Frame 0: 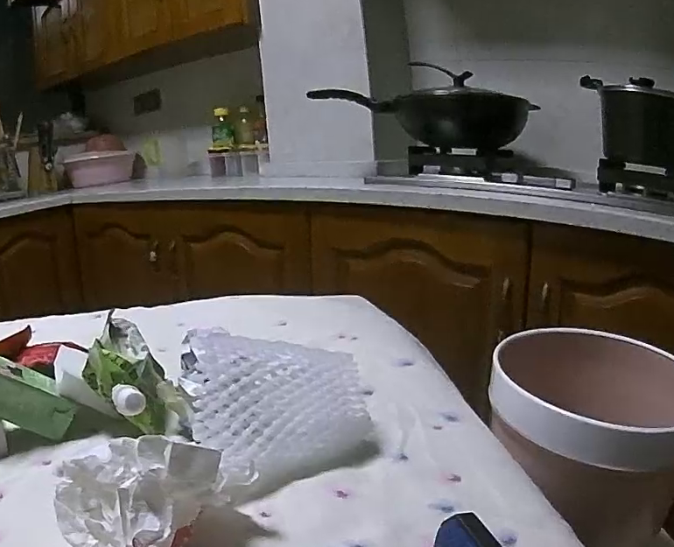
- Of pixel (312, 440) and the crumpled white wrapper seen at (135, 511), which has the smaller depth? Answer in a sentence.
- In the comparison between pixel (312, 440) and the crumpled white wrapper seen at (135, 511), the closer to the camera is the crumpled white wrapper seen at (135, 511).
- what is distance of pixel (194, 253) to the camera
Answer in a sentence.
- Seen from the camera, pixel (194, 253) lies at a depth of 1313 millimeters.
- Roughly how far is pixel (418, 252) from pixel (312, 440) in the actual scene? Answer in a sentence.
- Between pixel (418, 252) and pixel (312, 440), the distance is 717 millimeters.
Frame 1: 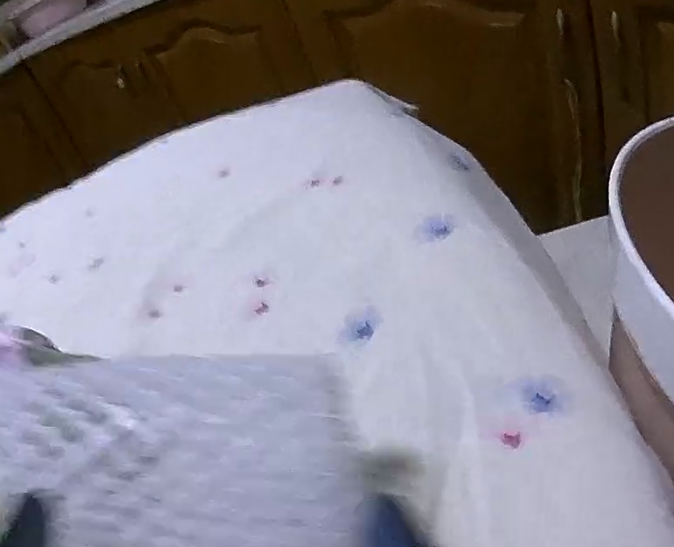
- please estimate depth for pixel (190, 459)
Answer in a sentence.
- In this image, the depth of pixel (190, 459) is roughly 125 millimeters.
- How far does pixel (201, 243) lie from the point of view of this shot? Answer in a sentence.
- In this image, the depth of pixel (201, 243) is roughly 287 millimeters.
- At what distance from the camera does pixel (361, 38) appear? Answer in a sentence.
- Pixel (361, 38) sits 761 millimeters from the camera.
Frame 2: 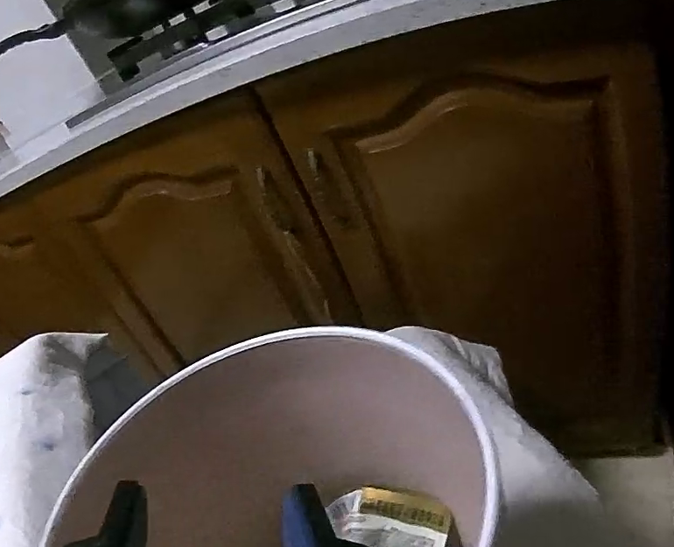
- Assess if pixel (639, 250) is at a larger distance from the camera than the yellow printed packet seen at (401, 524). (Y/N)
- Y
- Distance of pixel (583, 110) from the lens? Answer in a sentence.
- From where the picture was taken, pixel (583, 110) is about 514 millimeters away.
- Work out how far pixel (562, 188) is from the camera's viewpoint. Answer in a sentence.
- The distance from the camera to pixel (562, 188) comes out to 577 millimeters.
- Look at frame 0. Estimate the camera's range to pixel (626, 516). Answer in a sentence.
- Pixel (626, 516) has a depth from the camera of 334 millimeters.
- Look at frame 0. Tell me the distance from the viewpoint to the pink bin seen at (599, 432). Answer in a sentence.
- By my estimate, the pink bin seen at (599, 432) is 319 millimeters from the camera.
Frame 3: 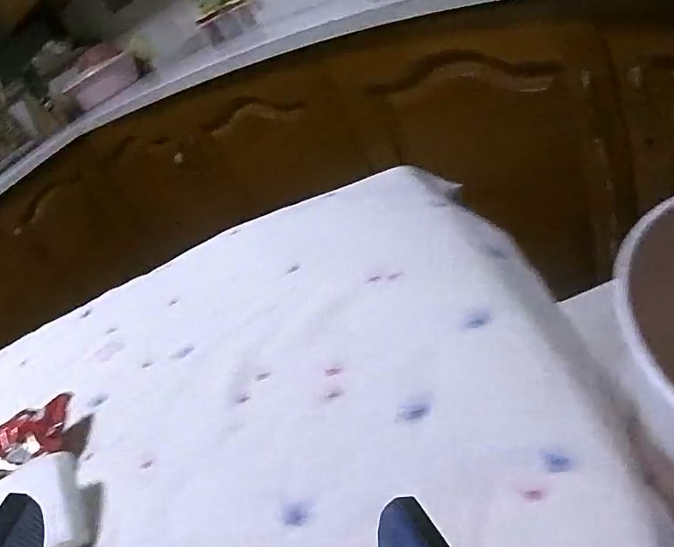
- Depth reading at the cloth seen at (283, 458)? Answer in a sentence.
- The depth at the cloth seen at (283, 458) is 254 millimeters.
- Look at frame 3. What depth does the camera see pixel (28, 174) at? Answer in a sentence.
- Relative to the camera, pixel (28, 174) sits at a depth of 1323 millimeters.
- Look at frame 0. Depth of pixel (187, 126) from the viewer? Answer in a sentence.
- The distance between the lens and pixel (187, 126) is 1954 millimeters.
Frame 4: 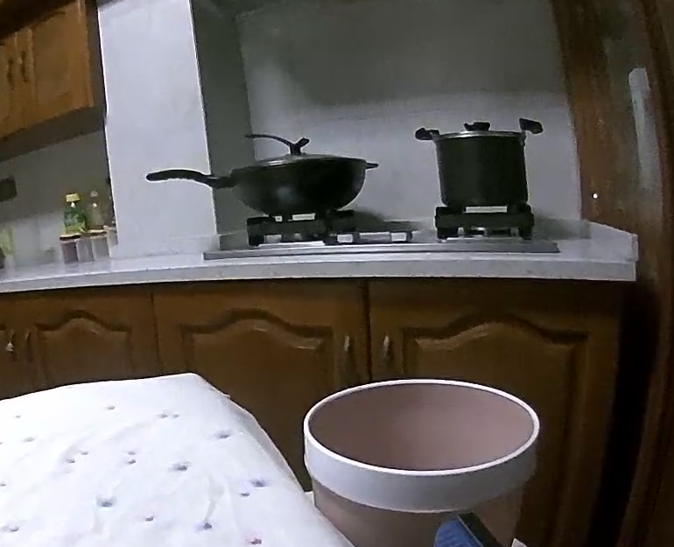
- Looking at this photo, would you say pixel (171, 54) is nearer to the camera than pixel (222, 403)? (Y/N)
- N
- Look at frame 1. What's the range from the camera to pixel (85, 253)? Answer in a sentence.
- Relative to the camera, pixel (85, 253) sits at a depth of 326 millimeters.
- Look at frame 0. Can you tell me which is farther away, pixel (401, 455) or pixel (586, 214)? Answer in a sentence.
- Of pixel (401, 455) and pixel (586, 214), the more remote from the camera is pixel (586, 214).
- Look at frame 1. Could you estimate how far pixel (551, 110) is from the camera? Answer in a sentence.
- Looking through the camera, pixel (551, 110) is about 671 millimeters away.
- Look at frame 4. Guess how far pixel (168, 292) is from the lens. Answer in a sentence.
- The distance between the lens and pixel (168, 292) is 1069 millimeters.
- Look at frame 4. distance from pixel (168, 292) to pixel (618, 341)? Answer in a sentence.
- The distance separating pixel (168, 292) and pixel (618, 341) is roughly 864 millimeters.
